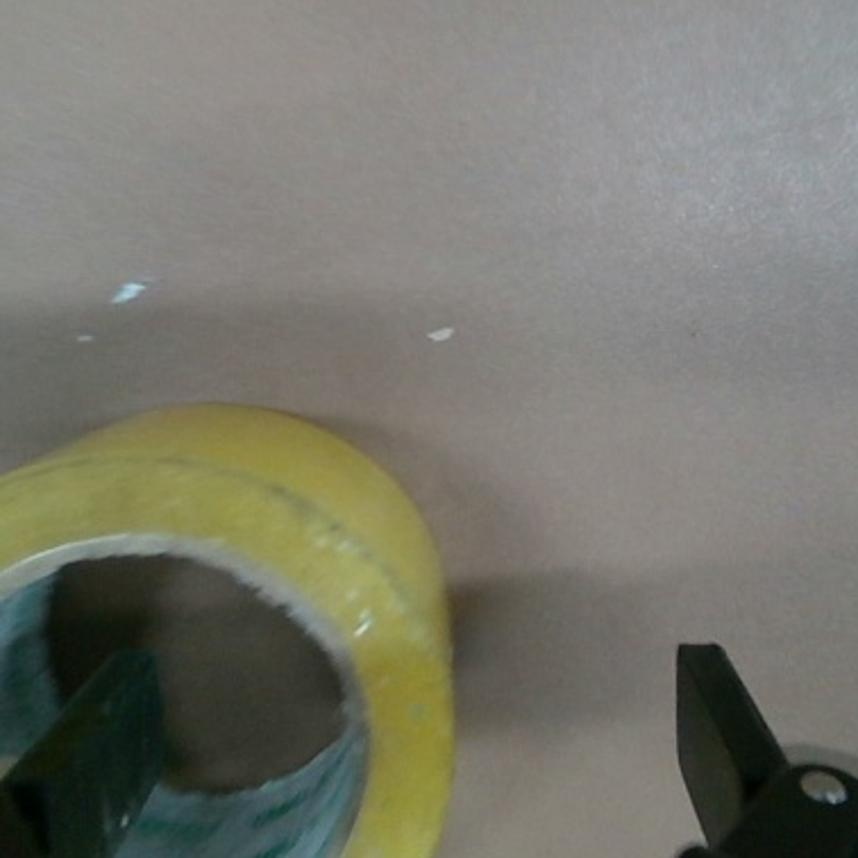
Measured from the fingertips in the gripper frame, the tape near (362,545) lies 1 cm left, 3 cm up and 2 cm back.
